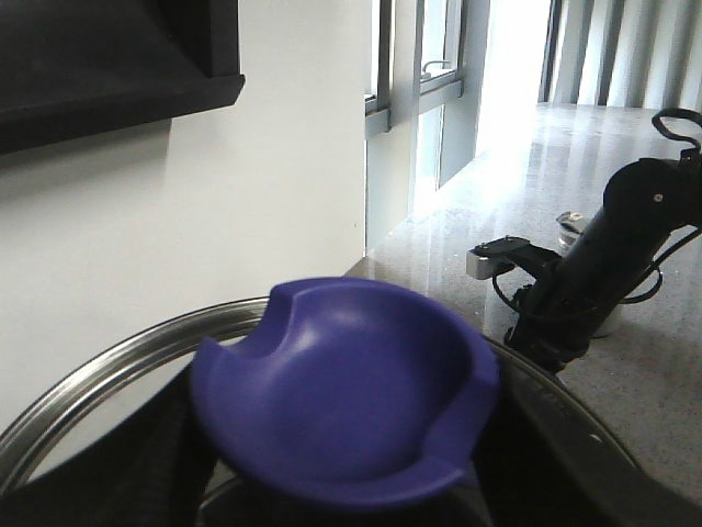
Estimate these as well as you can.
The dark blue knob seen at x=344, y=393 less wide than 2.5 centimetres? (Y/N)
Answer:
N
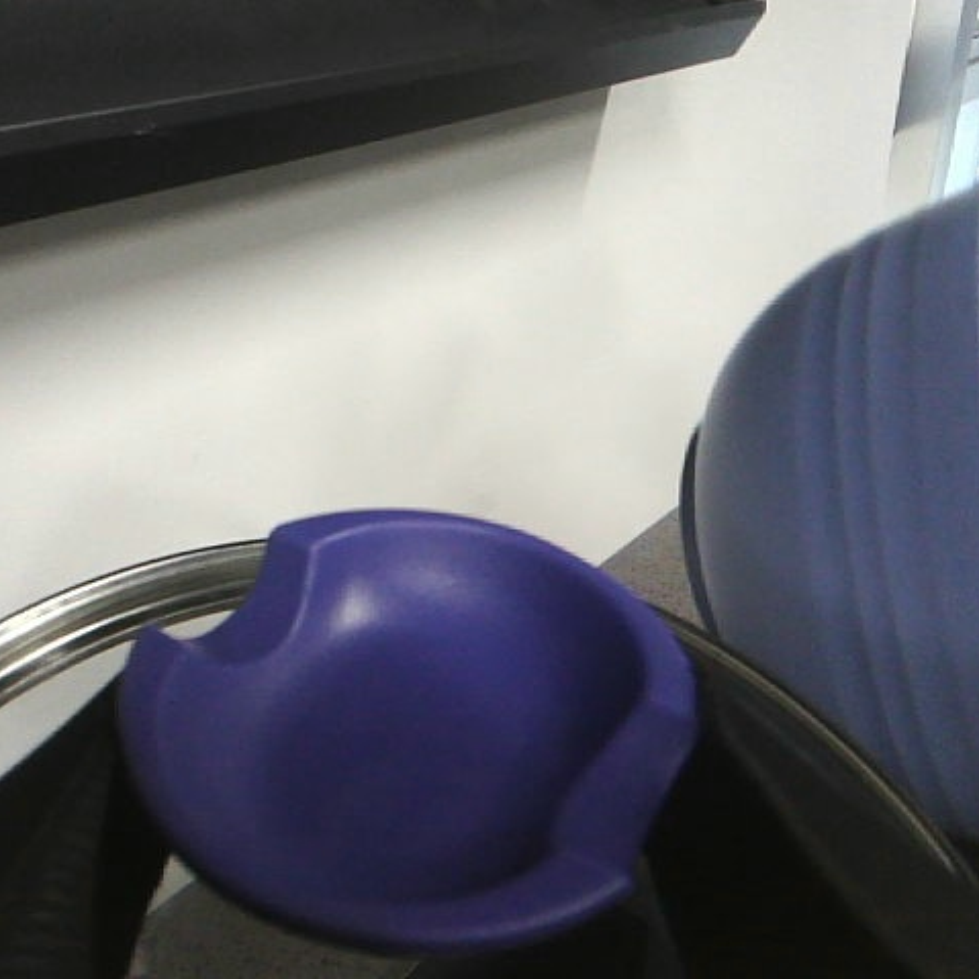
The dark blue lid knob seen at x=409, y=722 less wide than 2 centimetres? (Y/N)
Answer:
N
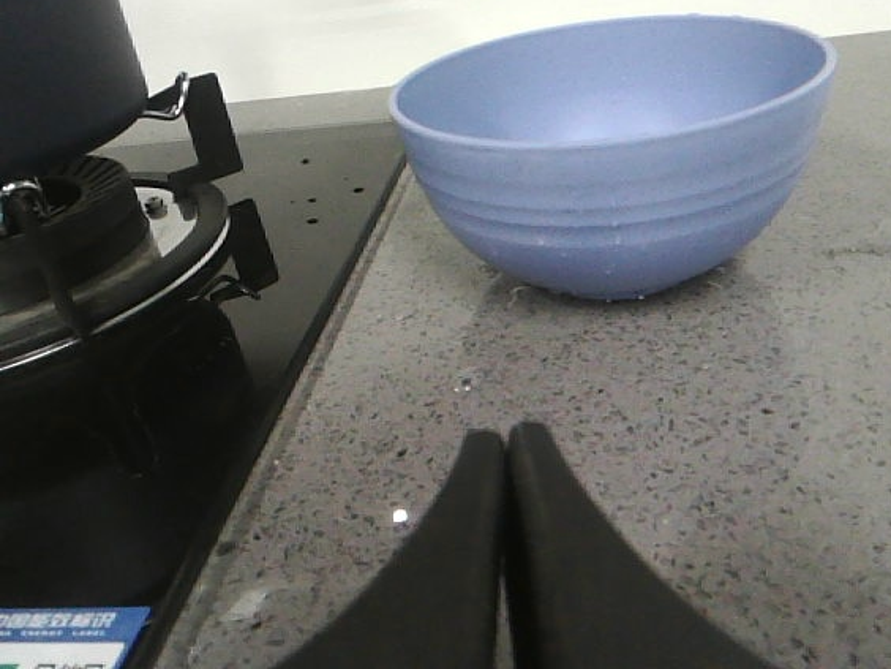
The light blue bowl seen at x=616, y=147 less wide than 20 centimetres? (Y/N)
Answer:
Y
